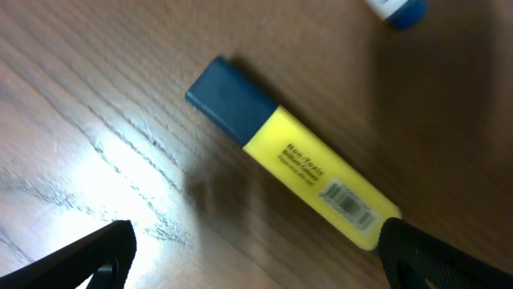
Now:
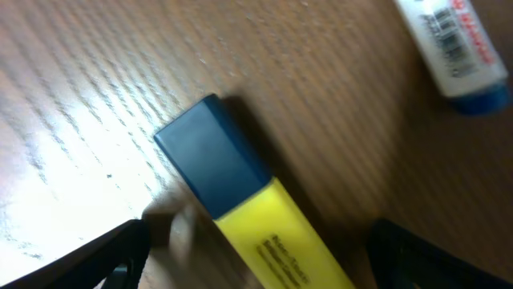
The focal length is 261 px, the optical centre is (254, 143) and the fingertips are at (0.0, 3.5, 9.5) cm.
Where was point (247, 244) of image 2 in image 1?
[270, 156]
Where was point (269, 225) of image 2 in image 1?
[284, 137]
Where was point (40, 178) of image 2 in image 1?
[103, 159]
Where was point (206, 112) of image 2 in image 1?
[218, 69]
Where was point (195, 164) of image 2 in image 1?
[220, 107]
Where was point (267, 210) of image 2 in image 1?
[280, 127]
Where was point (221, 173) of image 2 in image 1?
[240, 108]
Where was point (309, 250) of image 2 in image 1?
[317, 150]
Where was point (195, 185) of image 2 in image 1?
[224, 122]
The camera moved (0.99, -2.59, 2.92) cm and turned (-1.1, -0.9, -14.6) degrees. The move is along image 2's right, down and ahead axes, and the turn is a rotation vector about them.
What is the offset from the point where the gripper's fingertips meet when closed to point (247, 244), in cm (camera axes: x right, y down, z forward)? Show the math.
Same point in image 1: (270, 156)
Lens distortion: small
Corrected for the turn = (270, 156) rotated by (1.1, 0.9, 14.6) degrees = (271, 155)
Shift in y = 155 − 244 = -89 px
Pixels from centre = 155 − 143 = 12 px
Depth = (focal length × move down − pixels from centre × move ahead) / shift = (261 × (-2.59) − 12 × 2.92) / (-89) = (-675.99 − 35.04) / (-89) = -711.03 / (-89) = 8.0 cm
Right of the camera = (x − centre x) × depth / focal length = (247 − 254) × 8.0 / 261 = -0.2 cm
Down from the camera = (y − centre y) × depth / focal length = (244 − 143) × 8.0 / 261 = 3.1 cm
Offset = (right, down, depth) − fingertips = (-0.2, 3.1, 8.0) − (0.0, 3.5, 9.5) = (-0.2, -0.4, -1.5) cm
Between the fingers? yes
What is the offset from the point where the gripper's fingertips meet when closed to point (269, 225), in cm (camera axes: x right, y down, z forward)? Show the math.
Same point in image 1: (284, 137)
Lens distortion: small
Corrected for the turn = (284, 137) rotated by (1.1, 0.9, 14.6) degrees = (289, 140)
Shift in y = 140 − 225 = -85 px
Pixels from centre = 140 − 143 = -3 px
Depth = (focal length × move down − pixels from centre × move ahead) / shift = (261 × (-2.59) − (-3) × 2.92) / (-85) = (-675.99 − (-8.76)) / (-85) = -667.23 / (-85) = 7.8 cm
Right of the camera = (x − centre x) × depth / focal length = (269 − 254) × 7.8 / 261 = 0.4 cm
Down from the camera = (y − centre y) × depth / focal length = (225 − 143) × 7.8 / 261 = 2.5 cm
Offset = (right, down, depth) − fingertips = (0.4, 2.5, 7.8) − (0.0, 3.5, 9.5) = (0.4, -1.0, -1.7) cm
Between the fingers? maybe
